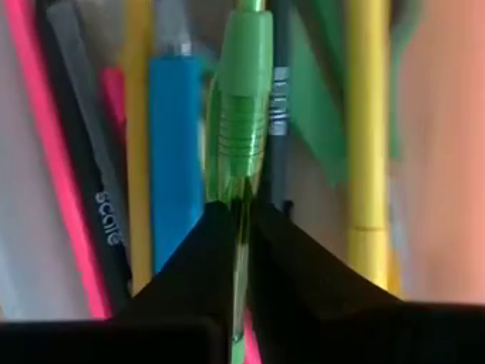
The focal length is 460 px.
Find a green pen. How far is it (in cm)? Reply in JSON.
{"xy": [242, 84], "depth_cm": 9.7}
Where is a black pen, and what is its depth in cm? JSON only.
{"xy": [105, 235], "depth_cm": 14.2}
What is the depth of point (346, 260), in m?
0.143
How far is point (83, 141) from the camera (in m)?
0.133
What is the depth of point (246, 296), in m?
0.093
